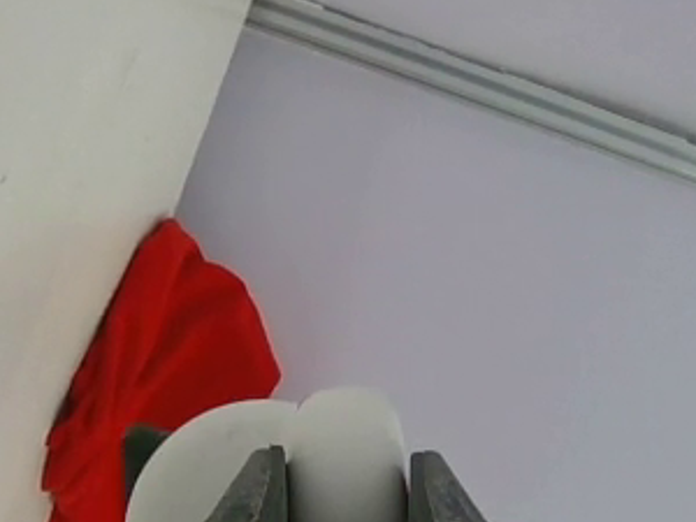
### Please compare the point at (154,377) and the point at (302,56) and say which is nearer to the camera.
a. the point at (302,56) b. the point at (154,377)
b

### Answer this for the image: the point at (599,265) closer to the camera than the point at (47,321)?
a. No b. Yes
a

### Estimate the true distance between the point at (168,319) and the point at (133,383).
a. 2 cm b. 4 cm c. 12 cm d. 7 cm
d

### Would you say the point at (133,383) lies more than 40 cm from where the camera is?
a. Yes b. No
a

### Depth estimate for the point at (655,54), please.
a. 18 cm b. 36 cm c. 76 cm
c

